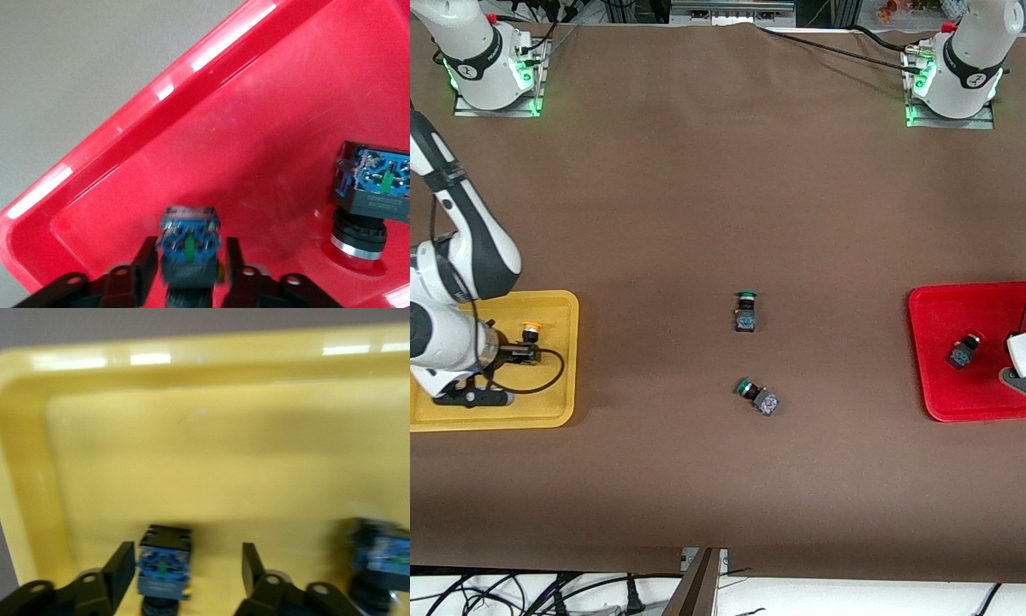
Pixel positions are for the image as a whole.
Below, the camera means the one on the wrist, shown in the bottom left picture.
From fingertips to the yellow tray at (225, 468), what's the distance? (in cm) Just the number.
6.2

